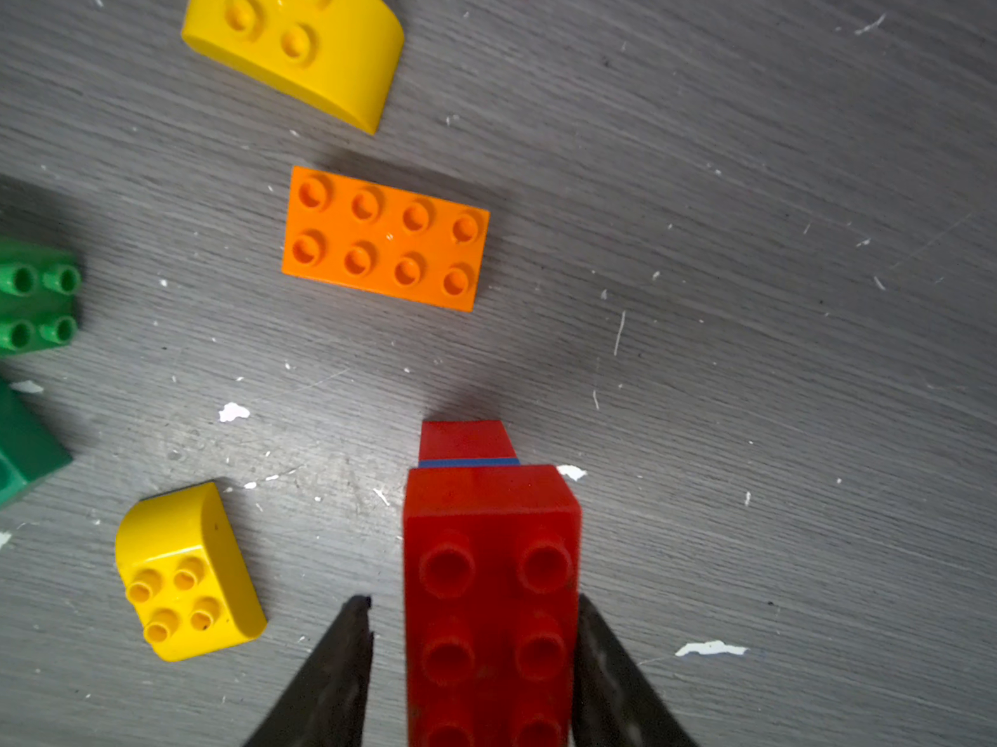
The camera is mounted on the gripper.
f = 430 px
How far is the yellow dome brick seen at (185, 573) laterally from where the fingertips are in millimetres?

104 mm to the left

How much reach is still needed along the approach axis to get level with the yellow dome brick seen at (185, 573) in millimetres?

42 mm

